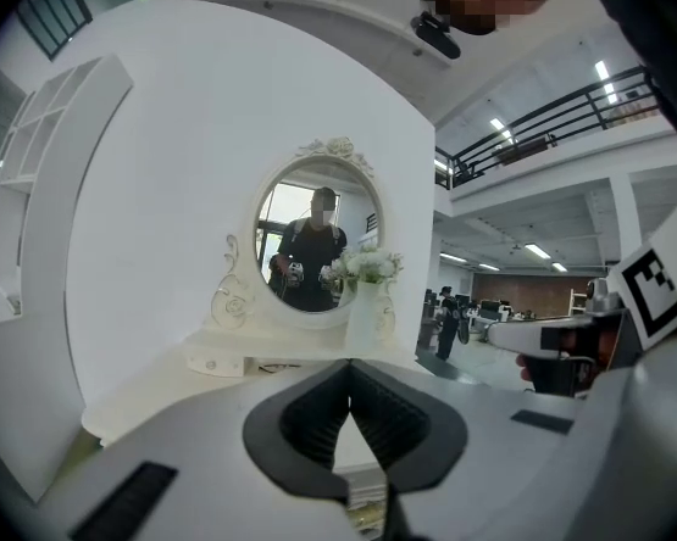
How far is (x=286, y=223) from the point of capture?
593mm

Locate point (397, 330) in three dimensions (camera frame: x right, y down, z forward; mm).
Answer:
(232, 242, 692)

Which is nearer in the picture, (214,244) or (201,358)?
(201,358)

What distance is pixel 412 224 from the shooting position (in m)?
0.716

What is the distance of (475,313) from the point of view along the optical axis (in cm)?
422.7

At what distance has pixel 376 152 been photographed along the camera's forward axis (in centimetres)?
65.1

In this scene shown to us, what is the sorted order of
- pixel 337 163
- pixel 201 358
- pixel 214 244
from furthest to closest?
pixel 337 163 → pixel 214 244 → pixel 201 358

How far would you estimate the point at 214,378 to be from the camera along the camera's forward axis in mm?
403

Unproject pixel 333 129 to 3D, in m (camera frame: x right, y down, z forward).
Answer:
(-0.023, -0.530, 0.597)

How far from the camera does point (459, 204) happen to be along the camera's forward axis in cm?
236.6

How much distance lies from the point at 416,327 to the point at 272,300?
0.595 meters

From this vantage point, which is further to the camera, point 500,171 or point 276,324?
point 500,171

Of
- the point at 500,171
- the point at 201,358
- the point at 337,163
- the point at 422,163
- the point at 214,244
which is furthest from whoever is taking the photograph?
the point at 500,171

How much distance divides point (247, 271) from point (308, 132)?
0.529 meters

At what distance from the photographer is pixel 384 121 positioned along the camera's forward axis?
67.0 centimetres

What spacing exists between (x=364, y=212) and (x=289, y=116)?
46.1 centimetres

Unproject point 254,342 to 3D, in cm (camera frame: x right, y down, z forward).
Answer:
(-25.5, 21.8, 51.3)

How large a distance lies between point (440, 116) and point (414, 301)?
13.672 feet

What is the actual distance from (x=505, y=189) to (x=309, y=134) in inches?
93.56

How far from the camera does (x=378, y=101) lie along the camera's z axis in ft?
2.175

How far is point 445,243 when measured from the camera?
4232 millimetres

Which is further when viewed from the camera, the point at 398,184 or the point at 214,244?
the point at 398,184

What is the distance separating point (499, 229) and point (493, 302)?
204.1 cm
